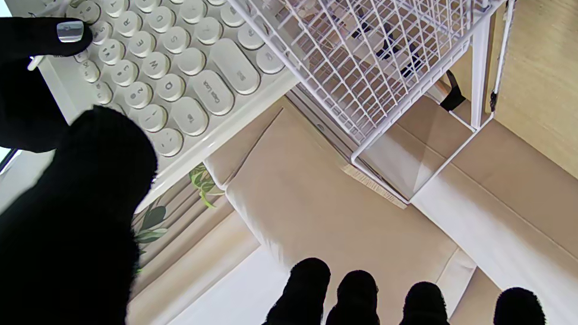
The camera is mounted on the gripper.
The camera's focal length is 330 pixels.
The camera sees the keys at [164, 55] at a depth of 20.5 centimeters.
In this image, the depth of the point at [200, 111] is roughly 19.5 centimeters.
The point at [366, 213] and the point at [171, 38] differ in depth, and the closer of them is the point at [171, 38].
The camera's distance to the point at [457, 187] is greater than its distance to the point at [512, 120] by 7.0 centimeters.
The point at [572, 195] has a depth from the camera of 35.1 centimeters.
